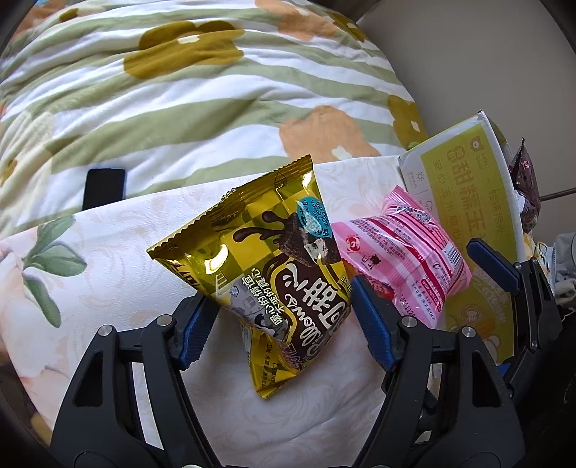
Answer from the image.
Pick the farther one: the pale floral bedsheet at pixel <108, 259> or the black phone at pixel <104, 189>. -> The black phone is the farther one.
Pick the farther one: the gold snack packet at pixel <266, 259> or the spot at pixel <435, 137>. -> The spot at pixel <435, 137> is the farther one.
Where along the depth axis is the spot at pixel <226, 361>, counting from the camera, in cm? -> Close to 10.9 centimeters.
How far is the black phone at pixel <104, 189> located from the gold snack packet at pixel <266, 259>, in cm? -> Roughly 29.4 centimeters.
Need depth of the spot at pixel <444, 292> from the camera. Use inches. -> 4.1 inches from the camera.
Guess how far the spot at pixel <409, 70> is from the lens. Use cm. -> It's about 74.3 centimeters away.
